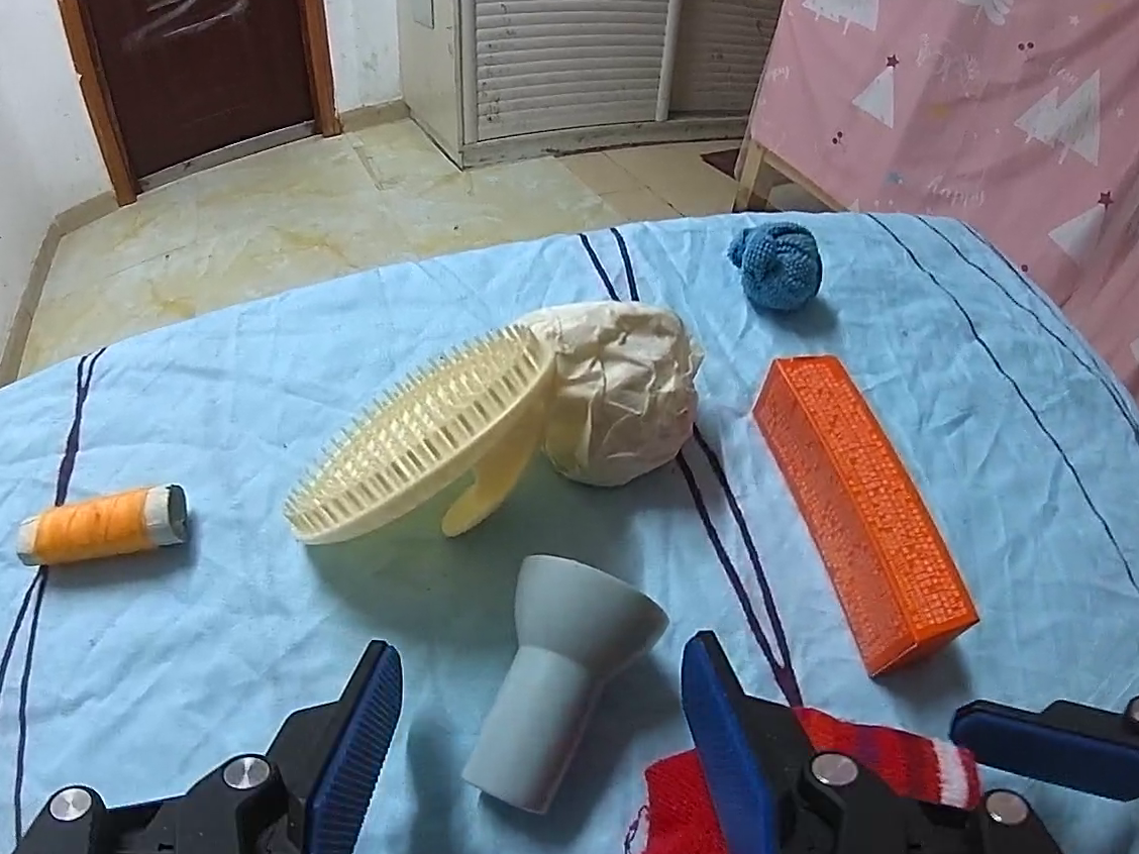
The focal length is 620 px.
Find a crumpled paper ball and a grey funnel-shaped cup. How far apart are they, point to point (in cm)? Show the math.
Crumpled paper ball: pixel (624, 398), depth ≈ 14.9 cm
Grey funnel-shaped cup: pixel (563, 690), depth ≈ 11.4 cm
Offset across the image ≈ 6.3 cm
Depth offset = 14.9 - 11.4 = 3.5 cm
Distance = √(offset across the image² + depth offset²) = √(6.3² + 3.5²) = 7.2 cm
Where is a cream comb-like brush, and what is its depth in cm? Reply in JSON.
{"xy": [421, 448], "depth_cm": 12.2}
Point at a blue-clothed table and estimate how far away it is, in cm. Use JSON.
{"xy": [148, 701], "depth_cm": 12.6}
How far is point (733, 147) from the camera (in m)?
1.97
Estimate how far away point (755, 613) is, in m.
0.15
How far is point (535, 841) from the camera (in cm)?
11.5
